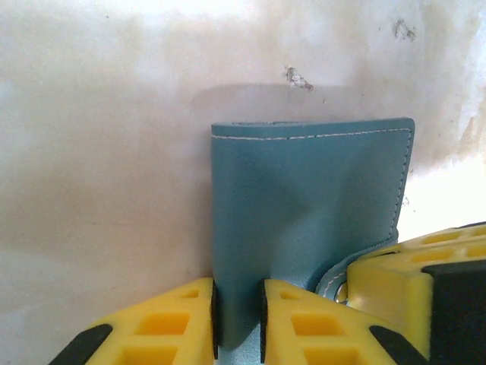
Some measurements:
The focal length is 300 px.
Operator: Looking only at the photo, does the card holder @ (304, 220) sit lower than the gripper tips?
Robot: No
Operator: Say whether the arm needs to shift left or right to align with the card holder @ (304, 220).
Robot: Right
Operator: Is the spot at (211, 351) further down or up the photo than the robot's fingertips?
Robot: Down
